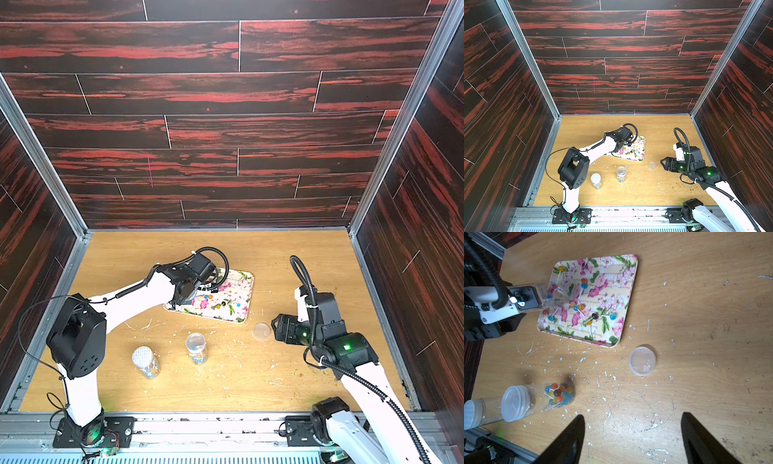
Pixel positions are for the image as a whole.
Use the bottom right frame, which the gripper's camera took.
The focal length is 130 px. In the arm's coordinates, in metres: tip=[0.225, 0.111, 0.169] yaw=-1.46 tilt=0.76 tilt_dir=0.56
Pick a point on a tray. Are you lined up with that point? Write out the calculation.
Tray: pixel (623, 292)
Going straight down, the gripper lands at: (664, 394)
Offset right in the picture ≈ -0.084 m
Offset up in the picture ≈ 0.214 m
Picture right, in the arm's axes = (cos(yaw), sin(yaw)) = (cos(-1.46), sin(-1.46)) = (0.111, -0.994)
Picture up, in the arm's axes = (-sin(yaw), cos(yaw)) = (0.994, 0.111)
Move = offset right × picture right + offset up × picture up = -0.084 × (0.111, -0.994) + 0.214 × (0.994, 0.111) = (0.203, 0.107) m
Target = tip + move = (0.225, 0.111) + (0.203, 0.107) = (0.428, 0.218) m
Distance to move = √(0.203² + 0.107²) = 0.229 m
Lined up (within 0.02 m)? 0.229 ≥ 0.02, so no
